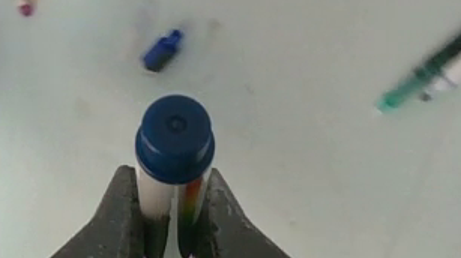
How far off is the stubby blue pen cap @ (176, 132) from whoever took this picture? 97 millimeters
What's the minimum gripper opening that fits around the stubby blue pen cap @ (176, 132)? 12 millimeters
